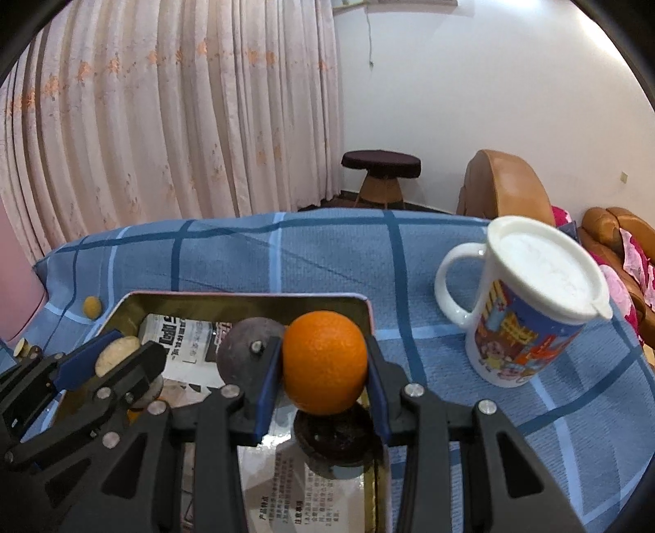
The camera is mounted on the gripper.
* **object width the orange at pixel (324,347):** 34 mm
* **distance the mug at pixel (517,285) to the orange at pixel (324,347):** 100 mm
